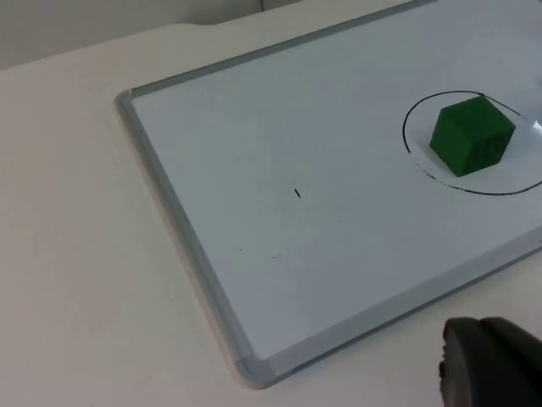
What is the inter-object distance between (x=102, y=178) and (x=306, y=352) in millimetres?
278

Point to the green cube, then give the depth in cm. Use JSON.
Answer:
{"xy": [471, 136], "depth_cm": 47.2}

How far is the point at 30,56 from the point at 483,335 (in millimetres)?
707

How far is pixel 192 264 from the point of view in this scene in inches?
17.98

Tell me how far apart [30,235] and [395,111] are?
0.393 metres

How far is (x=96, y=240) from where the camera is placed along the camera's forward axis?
480 millimetres

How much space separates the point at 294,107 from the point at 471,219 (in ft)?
0.752

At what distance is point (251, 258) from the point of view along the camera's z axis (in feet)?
1.502

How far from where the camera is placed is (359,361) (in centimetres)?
39.5

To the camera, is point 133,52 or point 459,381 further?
point 133,52

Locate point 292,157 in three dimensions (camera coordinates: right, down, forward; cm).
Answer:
(1.9, -5.7, 53.6)

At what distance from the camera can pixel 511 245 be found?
456 mm

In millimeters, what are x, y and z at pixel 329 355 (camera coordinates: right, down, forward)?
(43, 109, 399)

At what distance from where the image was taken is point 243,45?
0.678 m

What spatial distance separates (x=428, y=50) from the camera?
0.643 metres

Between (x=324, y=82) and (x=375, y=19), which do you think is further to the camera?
(x=375, y=19)

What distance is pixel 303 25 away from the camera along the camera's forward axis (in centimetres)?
70.2

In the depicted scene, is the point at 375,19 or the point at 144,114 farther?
the point at 375,19
